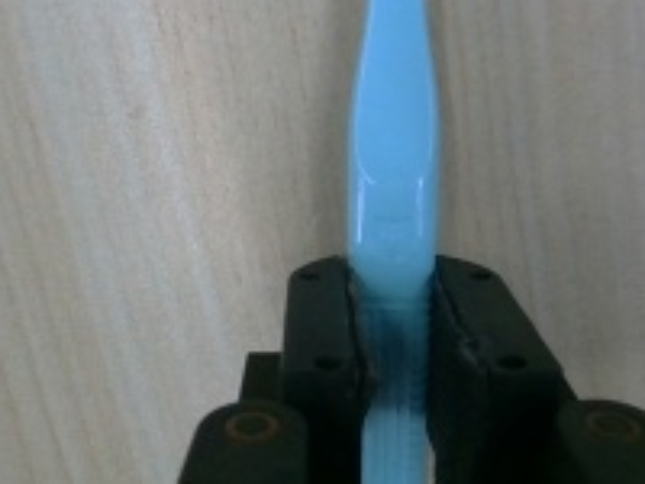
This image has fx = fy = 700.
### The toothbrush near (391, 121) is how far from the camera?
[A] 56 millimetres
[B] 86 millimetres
B

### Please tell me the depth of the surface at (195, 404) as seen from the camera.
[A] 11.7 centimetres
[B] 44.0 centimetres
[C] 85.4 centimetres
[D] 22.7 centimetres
A

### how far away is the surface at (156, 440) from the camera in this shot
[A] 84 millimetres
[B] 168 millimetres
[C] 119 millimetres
C

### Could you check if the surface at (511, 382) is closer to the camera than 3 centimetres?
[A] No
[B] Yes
A

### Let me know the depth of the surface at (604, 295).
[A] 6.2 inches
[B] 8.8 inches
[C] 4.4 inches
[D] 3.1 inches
C

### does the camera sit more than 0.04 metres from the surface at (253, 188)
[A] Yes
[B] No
A

